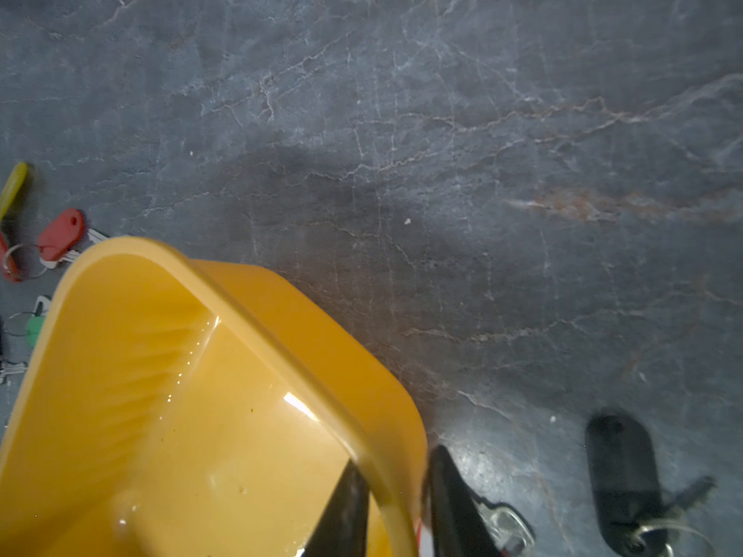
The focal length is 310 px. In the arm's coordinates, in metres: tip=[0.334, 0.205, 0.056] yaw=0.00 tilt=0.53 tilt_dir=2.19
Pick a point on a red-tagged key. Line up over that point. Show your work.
Red-tagged key: pixel (63, 230)
Going straight down, the gripper lands at: (401, 454)
Gap right in the image ≈ -0.264 m
Gap up in the image ≈ 0.073 m
Image right, in the arm's axes = (cos(yaw), sin(yaw)) = (cos(0.00), sin(0.00)) = (1.000, 0.000)
Image up, in the arm's axes = (-sin(yaw), cos(yaw)) = (0.000, 1.000)
Move = gap right × image right + gap up × image up = -0.264 × (1.000, 0.000) + 0.073 × (0.000, 1.000) = (-0.264, 0.073) m
Goal = tip + move = (0.334, 0.205) + (-0.264, 0.073) = (0.070, 0.278) m
Distance to move = √((-0.264)² + 0.073²) = 0.274 m
Lined up before moving (within 0.02 m)? 0.274 ≥ 0.02, so no
